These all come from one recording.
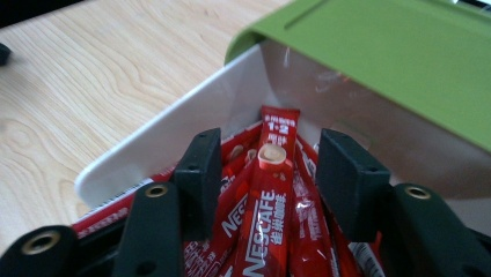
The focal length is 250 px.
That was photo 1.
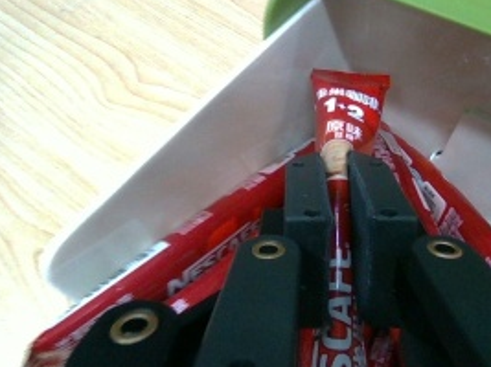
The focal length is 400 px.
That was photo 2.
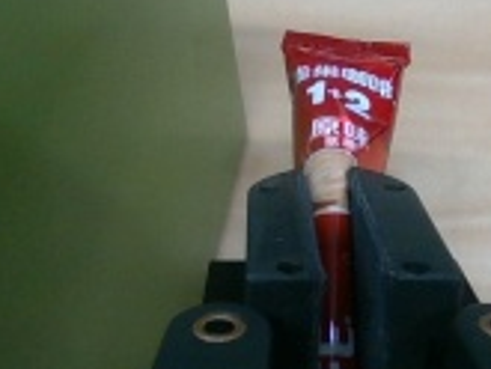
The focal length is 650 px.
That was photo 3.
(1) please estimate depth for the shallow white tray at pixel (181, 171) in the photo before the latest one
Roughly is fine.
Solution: That's 114 mm.
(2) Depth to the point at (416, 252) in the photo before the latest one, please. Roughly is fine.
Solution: Around 67 mm.
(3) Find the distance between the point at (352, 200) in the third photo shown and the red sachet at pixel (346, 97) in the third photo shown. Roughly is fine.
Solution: Roughly 32 mm.
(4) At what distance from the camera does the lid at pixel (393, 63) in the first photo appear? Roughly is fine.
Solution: Close to 122 mm.
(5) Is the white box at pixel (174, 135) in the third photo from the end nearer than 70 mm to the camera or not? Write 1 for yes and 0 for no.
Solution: 0
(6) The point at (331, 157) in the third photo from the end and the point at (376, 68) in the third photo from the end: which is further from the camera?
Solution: The point at (376, 68) in the third photo from the end lies farther out.
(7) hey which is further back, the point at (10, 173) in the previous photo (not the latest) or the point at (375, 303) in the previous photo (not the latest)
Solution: It would be the point at (10, 173) in the previous photo (not the latest).
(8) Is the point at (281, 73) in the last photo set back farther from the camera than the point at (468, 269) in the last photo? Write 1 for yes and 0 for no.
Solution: 1
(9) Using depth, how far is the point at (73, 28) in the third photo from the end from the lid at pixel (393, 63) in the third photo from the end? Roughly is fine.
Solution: My estimate is 378 mm.
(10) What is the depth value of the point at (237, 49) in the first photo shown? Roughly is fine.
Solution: About 129 mm from the camera.
